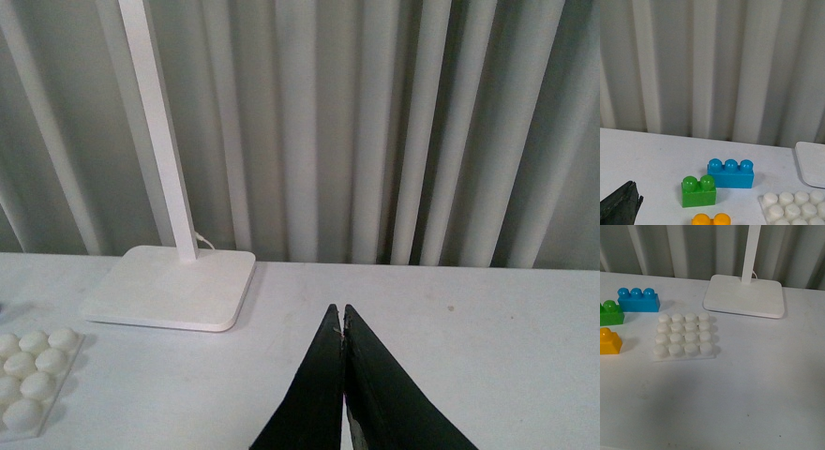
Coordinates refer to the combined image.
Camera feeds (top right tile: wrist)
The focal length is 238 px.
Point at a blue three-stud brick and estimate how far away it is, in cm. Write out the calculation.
Pixel: (730, 173)
Endpoints: (706, 173), (753, 174)
Size in pixels = √((753 - 706)² + (174 - 173)²) = 47 px
Physical size ≈ 9.7 cm
Depth = focal length × physical size / size in pixels = 238 × 9.7 / 47 = 49.1 cm
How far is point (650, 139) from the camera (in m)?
0.653
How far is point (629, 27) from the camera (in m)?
0.599
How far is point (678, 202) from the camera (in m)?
0.469
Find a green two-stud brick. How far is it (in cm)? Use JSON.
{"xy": [698, 191], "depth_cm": 44.0}
